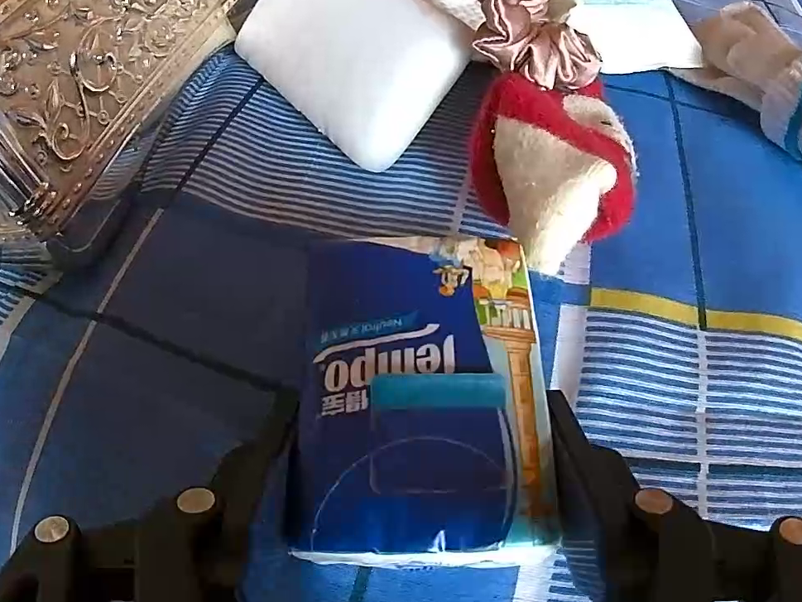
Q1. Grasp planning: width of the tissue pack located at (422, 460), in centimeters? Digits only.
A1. 4.9

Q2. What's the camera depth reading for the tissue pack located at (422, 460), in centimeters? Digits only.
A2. 8.9

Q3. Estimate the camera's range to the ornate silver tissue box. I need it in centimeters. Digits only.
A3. 9.5

